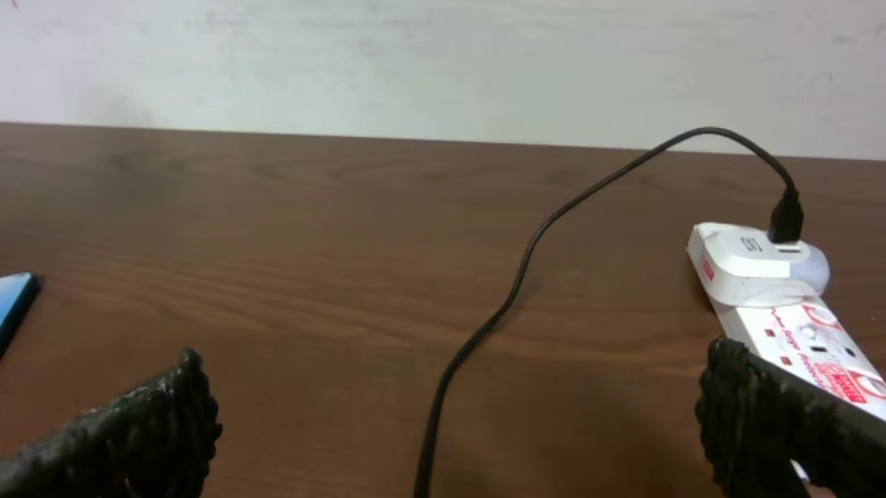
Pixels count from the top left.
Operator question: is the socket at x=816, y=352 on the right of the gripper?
Yep

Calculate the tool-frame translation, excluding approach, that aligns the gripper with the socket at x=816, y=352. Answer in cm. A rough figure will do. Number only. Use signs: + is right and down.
[21, 11]

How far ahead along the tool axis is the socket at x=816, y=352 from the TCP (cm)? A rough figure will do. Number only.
15

